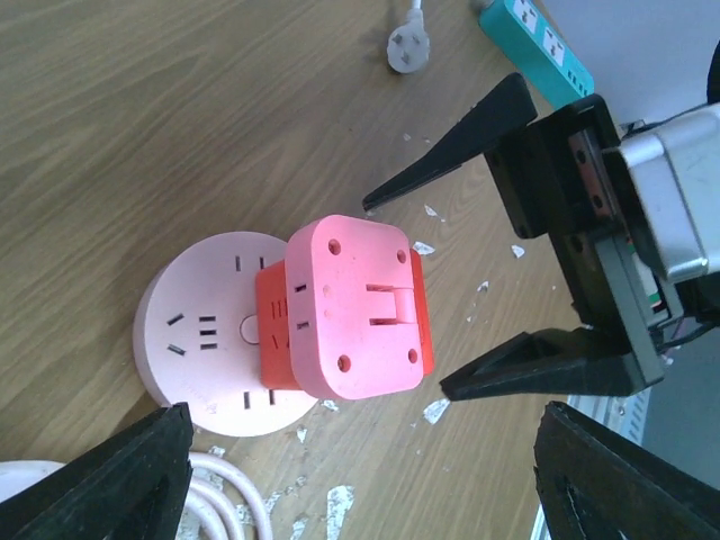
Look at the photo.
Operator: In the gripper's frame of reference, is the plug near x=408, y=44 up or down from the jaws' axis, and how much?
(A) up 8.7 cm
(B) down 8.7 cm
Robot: A
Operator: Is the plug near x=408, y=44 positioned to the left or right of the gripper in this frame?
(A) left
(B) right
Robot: B
